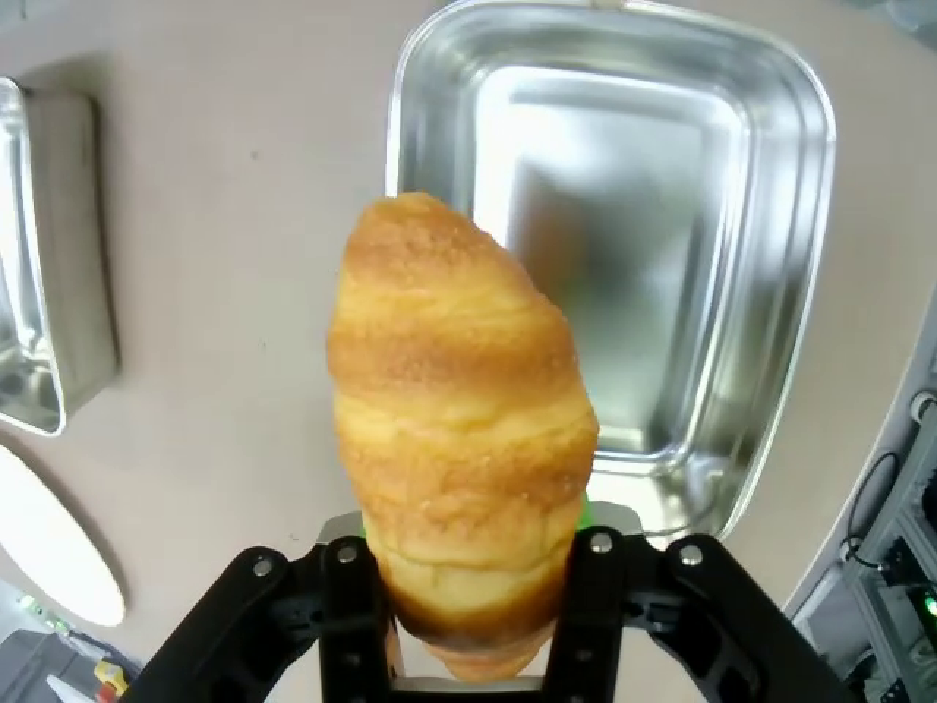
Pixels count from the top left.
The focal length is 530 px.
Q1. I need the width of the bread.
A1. 0.048 m

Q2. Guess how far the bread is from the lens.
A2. 0.090 m

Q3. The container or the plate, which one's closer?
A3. The container

